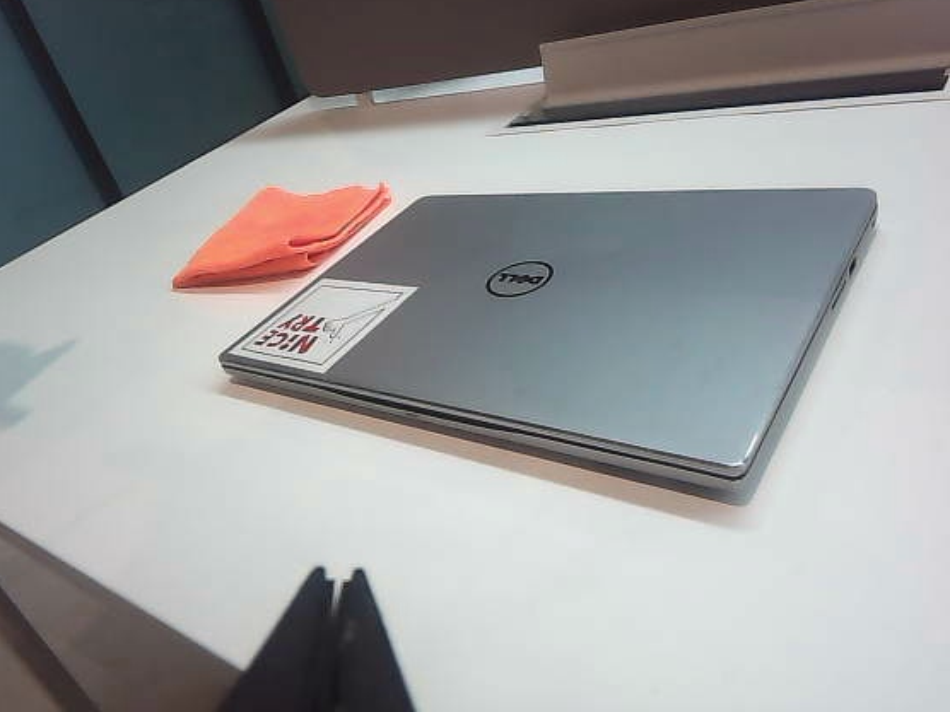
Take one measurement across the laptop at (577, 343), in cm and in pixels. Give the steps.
Actual size ≈ 33.1 cm
Endpoints: (227, 349), (818, 339)
Apparent size = √((818 − 227)² + (349 − 339)²) = 591 px
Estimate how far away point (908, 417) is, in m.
0.306
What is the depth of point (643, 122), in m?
0.686
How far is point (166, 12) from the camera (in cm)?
298.9
